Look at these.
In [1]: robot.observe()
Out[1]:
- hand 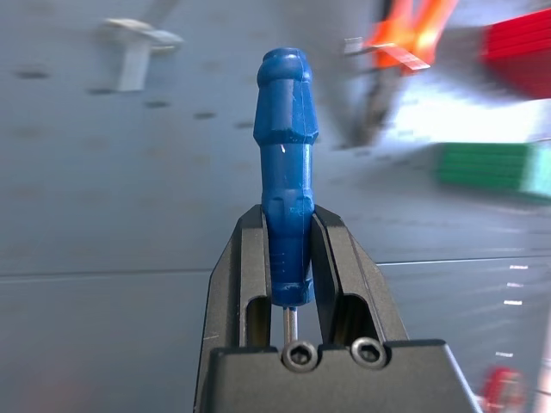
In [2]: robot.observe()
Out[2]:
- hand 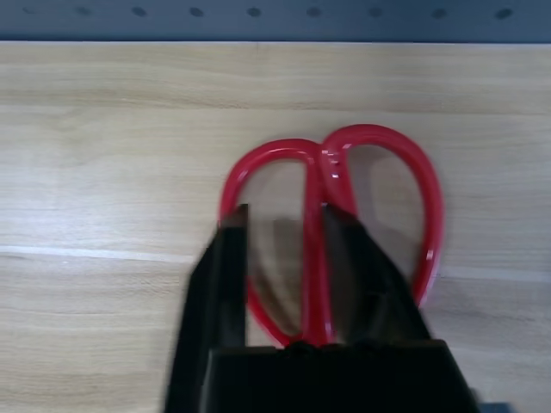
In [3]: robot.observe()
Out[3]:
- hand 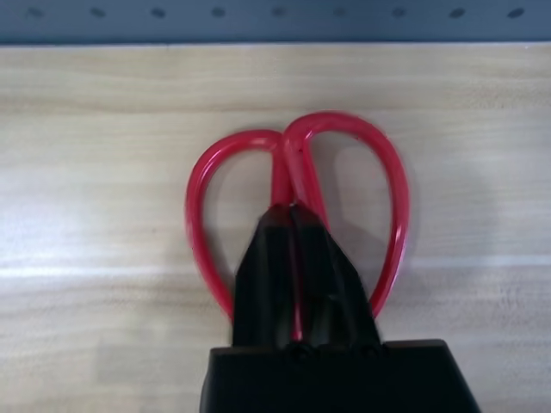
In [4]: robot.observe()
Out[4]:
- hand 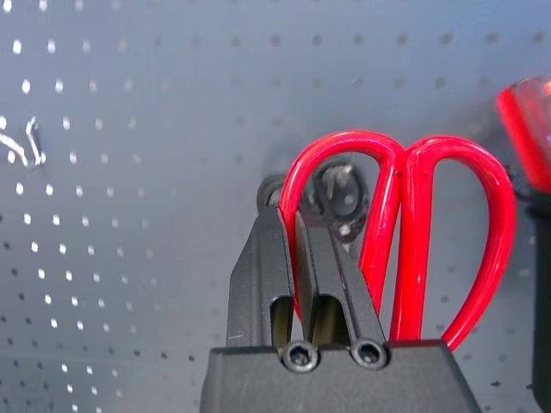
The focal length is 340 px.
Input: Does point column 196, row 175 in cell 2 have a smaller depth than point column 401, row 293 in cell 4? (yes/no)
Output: No
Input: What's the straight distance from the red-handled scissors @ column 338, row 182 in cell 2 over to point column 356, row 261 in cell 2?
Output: 4.0 cm
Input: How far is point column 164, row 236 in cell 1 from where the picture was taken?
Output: 16.9 cm
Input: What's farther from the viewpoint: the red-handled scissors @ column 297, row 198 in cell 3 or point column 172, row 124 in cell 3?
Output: Point column 172, row 124 in cell 3
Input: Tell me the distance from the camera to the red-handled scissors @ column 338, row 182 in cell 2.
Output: 12.5 cm
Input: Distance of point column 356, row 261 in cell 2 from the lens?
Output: 9.3 cm
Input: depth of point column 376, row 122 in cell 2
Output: 14.4 cm
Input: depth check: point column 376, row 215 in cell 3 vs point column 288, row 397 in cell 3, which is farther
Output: Point column 376, row 215 in cell 3
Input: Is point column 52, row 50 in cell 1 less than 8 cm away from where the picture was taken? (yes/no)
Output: No
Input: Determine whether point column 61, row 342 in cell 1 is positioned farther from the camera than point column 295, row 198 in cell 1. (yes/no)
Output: Yes
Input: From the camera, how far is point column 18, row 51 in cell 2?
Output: 16.8 cm
